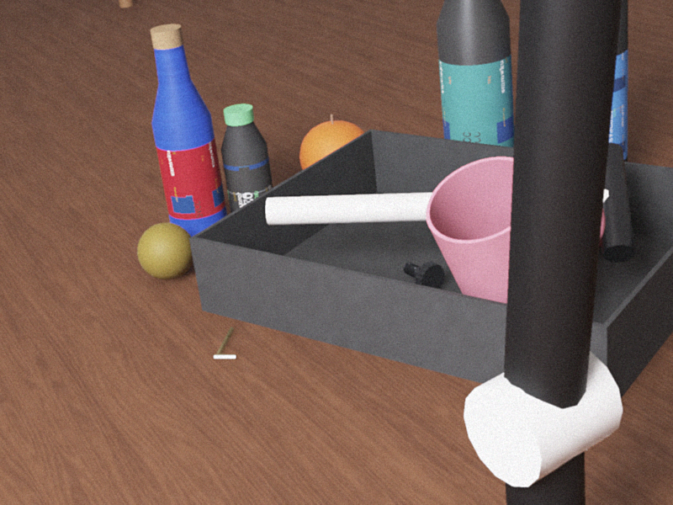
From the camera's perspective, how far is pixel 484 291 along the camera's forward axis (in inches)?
33.95

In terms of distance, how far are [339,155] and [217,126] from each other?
393mm

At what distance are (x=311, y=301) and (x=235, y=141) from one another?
0.260m

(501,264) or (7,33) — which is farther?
(7,33)

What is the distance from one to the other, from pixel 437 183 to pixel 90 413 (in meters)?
0.473

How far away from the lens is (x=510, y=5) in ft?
6.457

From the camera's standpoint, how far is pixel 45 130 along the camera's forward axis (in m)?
1.607

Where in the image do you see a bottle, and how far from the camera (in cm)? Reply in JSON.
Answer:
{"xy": [244, 157], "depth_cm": 115.9}

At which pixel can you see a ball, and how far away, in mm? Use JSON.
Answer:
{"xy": [165, 251], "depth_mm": 1090}

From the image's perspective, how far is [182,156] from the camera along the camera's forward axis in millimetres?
1124

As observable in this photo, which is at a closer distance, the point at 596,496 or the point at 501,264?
the point at 596,496

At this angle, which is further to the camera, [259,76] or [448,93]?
[259,76]

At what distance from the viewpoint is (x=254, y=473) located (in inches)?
32.20

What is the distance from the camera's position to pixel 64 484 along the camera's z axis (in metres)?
0.831

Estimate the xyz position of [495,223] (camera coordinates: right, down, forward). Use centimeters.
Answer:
(13.0, -2.4, 92.5)

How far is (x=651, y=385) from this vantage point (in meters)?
0.864

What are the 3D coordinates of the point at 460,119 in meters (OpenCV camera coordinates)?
(0.131, -0.139, 1.187)

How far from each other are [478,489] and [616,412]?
215 mm

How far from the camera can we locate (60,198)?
1.361 m
